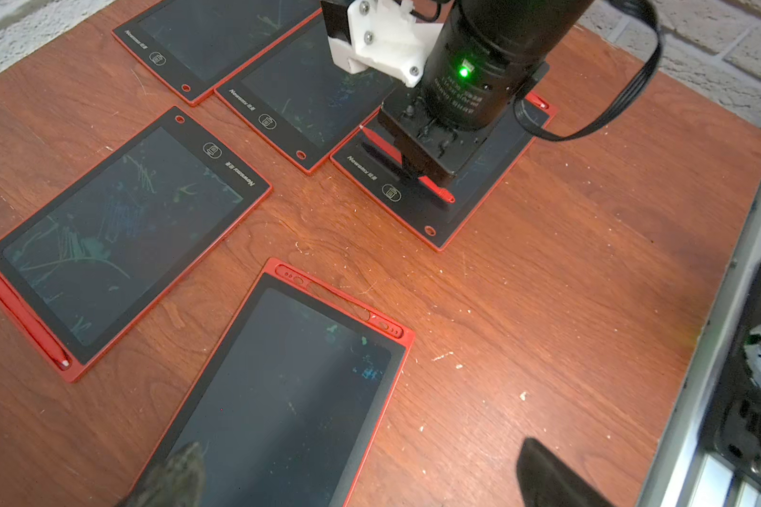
Q1. Is the target, the writing tablet at (x=76, y=272), left or right of where the fingers are?
A1. left

Q2. Find the distance between the writing tablet at (x=76, y=272) and the camera. Answer in inches. No need to be exact.
A2. about 11 inches

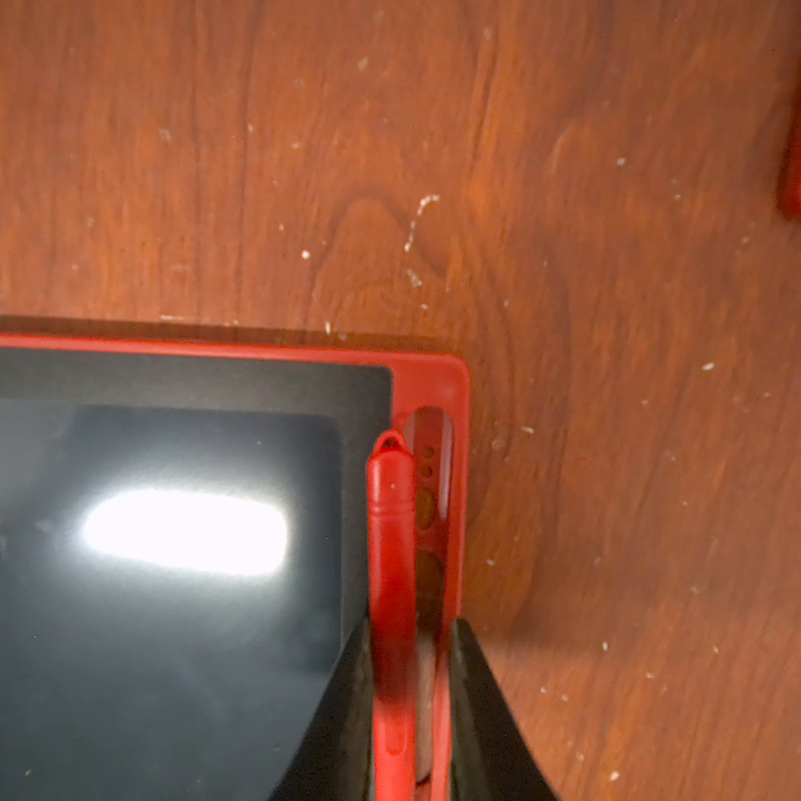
Q3. Is the target, the tablet at (x=82, y=565), left or right of where the fingers are?
A3. left

Q4. Find the distance between the red stylus at (x=393, y=582) and the camera. Answer in inches. No need to be exact.
A4. about 3 inches

